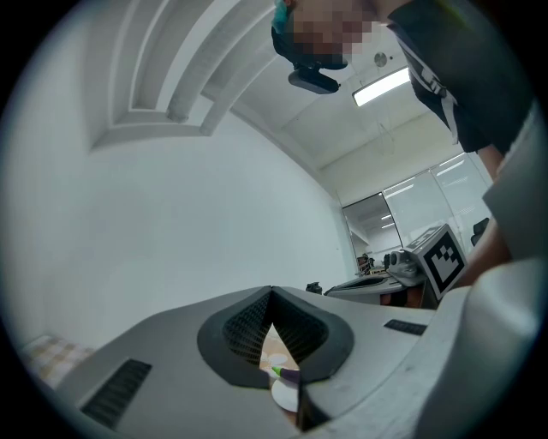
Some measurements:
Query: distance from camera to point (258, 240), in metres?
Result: Approximately 0.709 metres
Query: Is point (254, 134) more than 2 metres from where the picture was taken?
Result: No
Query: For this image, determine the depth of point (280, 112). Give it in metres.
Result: Approximately 1.577 metres
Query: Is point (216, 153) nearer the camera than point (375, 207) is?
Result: Yes
